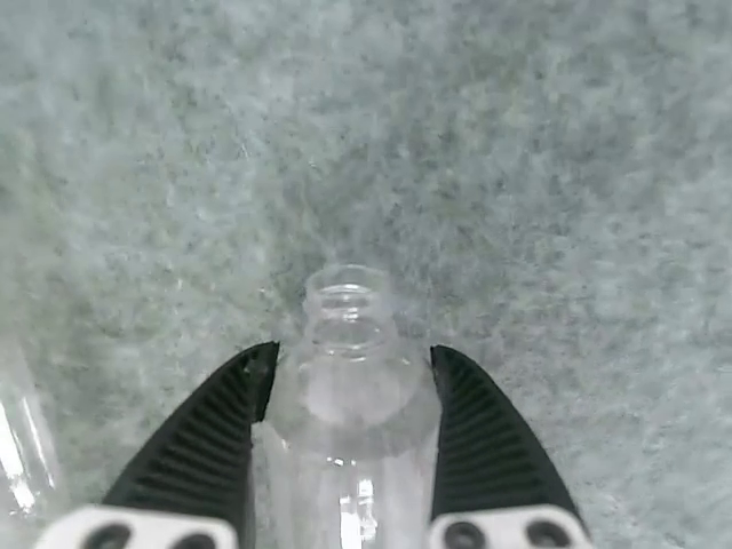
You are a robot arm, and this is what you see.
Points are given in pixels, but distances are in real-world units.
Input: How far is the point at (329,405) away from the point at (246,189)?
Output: 6.1 centimetres
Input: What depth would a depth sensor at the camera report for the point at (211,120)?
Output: 13.0 centimetres
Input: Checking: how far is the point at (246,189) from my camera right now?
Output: 13.5 centimetres
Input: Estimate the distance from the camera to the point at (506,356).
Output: 14.9 centimetres
